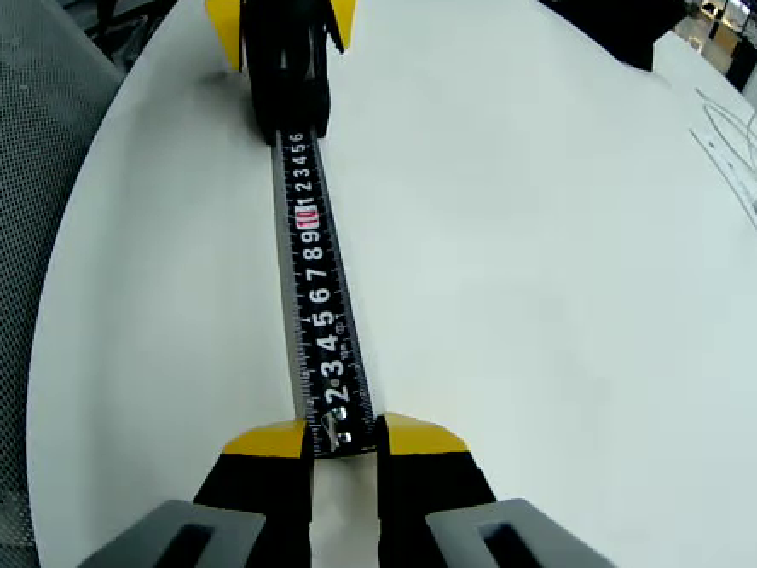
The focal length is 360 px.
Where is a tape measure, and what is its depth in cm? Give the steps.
Pixel: (314, 282)
Endpoints: (285, 300), (347, 287)
Size in the image = √((347 - 285)² + (300 - 287)²) = 63 px
Real size ≈ 2.5 cm
Depth = focal length · real size / size in the image = 360 · 2.5 / 63 = 14.3 cm
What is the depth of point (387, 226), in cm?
17.4
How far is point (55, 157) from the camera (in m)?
0.217
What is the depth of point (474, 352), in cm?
13.8
